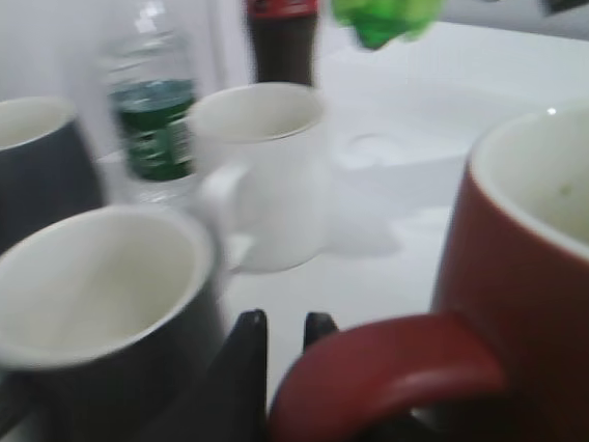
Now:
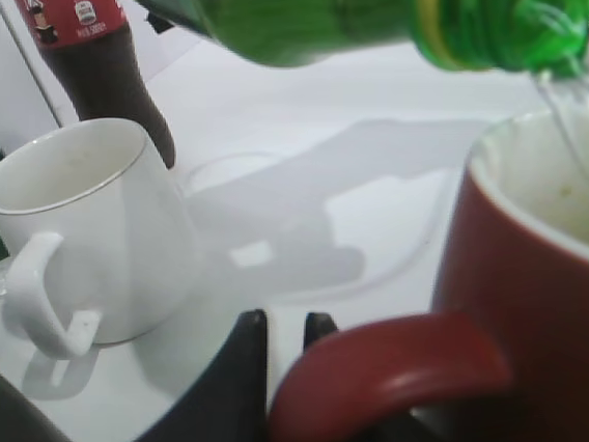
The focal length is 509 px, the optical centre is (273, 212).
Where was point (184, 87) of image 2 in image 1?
[335, 80]
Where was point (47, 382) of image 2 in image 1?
hidden
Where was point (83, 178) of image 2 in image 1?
[257, 131]
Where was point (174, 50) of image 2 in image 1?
[332, 46]
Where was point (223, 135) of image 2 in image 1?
[367, 130]
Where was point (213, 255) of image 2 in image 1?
[343, 227]
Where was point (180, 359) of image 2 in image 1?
[305, 300]
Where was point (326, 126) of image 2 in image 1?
[468, 145]
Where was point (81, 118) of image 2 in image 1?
[256, 83]
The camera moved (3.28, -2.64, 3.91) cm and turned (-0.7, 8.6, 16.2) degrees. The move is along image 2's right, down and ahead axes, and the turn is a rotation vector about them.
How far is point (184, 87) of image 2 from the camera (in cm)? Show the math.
Same point in image 1: (335, 80)
Lens distortion: small
Without the rotation = (335, 80) rotated by (0.7, -8.6, -16.2) degrees = (219, 72)
Shift in x = 219 − 184 = 35 px
Pixels from centre = 219 − 273 = -54 px
Depth = (focal length × move right − pixels from centre × move ahead) / shift = (509 × 3.28 − (-54) × 3.91) / 35 = (1669.52 − (-211.14)) / 35 = 1880.66 / 35 = 53.7 cm
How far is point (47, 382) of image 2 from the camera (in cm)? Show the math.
Same point in image 1: hidden, so can't triangulate
Estimated depth ≈ 25.5 cm
